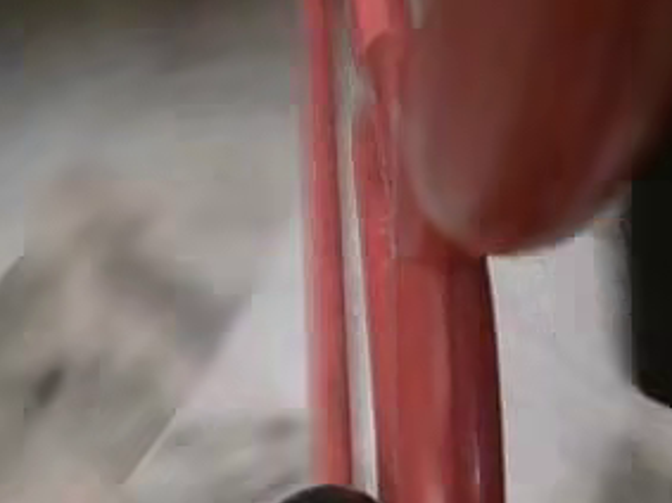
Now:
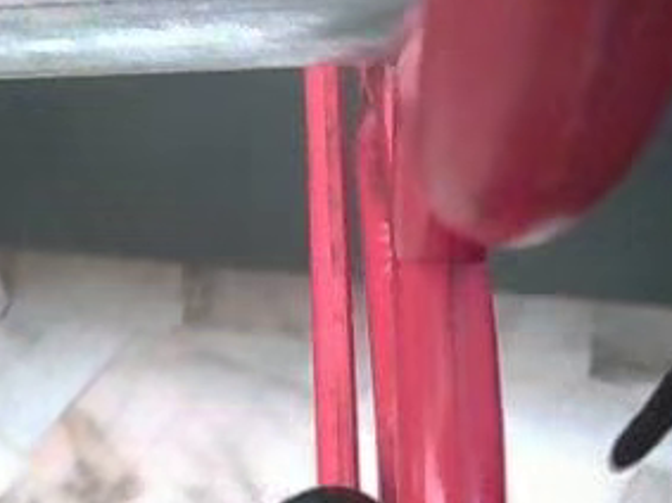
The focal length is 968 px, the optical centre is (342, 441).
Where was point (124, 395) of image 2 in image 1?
[118, 142]
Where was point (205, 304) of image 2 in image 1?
[181, 41]
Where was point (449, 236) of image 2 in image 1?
on the gripper
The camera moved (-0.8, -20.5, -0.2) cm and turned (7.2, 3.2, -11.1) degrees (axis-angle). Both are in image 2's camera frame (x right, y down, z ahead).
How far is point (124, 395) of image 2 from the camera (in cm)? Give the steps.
Same point in image 1: (118, 142)
Lens distortion: small
Without the rotation = (118, 142) rotated by (-7.2, -3.2, 11.1) degrees = (118, 226)
Disparity in y = 226 - 395 = -169 px
Pixels from centre = 226 - 441 = -215 px
Depth = (focal length × move down - pixels from centre × move ahead) / disparity = (968 × (-20.5) - (-215) × (-0.2)) / (-169) = (-19844 - 43) / (-169) = -19887 / (-169) = 117.7 cm
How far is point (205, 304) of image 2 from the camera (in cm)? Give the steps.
Same point in image 1: (181, 41)
Lens distortion: small
Without the rotation = (181, 41) rotated by (-7.2, -3.2, 11.1) degrees = (200, 146)
Disparity in y = 146 - 304 = -158 px
Pixels from centre = 146 - 441 = -295 px
Depth = (focal length × move down - pixels from centre × move ahead) / disparity = (968 × (-20.5) - (-295) × (-0.2)) / (-158) = (-19844 - 59) / (-158) = -19903 / (-158) = 126.0 cm
